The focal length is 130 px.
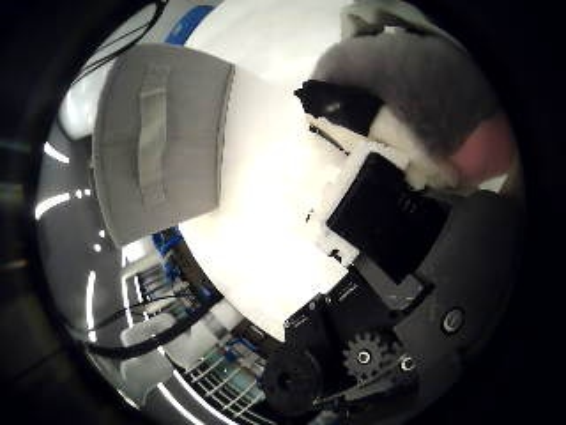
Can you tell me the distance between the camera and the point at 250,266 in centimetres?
20.8

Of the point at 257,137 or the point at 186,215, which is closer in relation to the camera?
the point at 257,137

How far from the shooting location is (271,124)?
0.387 ft

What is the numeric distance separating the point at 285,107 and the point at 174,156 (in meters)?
0.130

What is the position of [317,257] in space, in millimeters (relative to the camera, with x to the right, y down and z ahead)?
(38, 51, 131)

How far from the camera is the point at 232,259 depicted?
23.7cm

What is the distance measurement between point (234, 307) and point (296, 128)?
18.63 inches

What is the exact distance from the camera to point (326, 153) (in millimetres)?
99

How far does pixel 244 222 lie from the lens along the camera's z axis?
0.595 feet

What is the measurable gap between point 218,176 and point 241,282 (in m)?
0.212

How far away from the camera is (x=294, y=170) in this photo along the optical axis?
0.119 m

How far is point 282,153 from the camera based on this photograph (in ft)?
0.397

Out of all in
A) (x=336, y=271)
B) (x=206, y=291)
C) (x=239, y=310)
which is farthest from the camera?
(x=206, y=291)

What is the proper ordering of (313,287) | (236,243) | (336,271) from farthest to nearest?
1. (236,243)
2. (313,287)
3. (336,271)

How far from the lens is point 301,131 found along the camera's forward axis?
10.5cm

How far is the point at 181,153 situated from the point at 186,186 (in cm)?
4.3

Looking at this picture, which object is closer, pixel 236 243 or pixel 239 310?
pixel 236 243

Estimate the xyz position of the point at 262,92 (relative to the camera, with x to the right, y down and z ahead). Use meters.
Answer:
(-0.020, -0.123, 0.111)

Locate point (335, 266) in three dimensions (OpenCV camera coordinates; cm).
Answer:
(5.4, 5.8, 12.2)

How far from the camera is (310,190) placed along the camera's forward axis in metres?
0.116

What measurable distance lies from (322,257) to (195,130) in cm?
20.2

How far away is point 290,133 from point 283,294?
212 mm

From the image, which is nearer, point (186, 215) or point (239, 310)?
point (186, 215)
